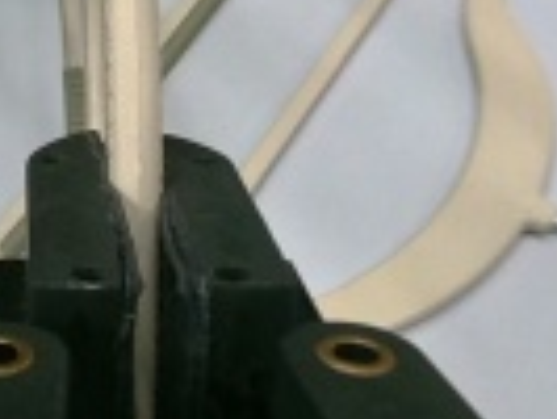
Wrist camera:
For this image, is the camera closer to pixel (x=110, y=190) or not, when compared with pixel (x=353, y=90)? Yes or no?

Yes.

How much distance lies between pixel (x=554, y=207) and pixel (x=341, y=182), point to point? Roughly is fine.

Somewhere around 0.05 m.

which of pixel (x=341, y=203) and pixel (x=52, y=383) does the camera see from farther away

Pixel (x=341, y=203) is more distant.

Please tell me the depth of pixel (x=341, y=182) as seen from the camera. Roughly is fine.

I'd estimate 0.26 m.

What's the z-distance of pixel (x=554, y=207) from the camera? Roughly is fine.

I'd say 0.25 m.

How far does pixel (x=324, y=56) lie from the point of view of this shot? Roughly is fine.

Roughly 0.28 m from the viewpoint.

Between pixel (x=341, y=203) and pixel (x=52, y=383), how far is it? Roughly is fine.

That's roughly 0.19 m.

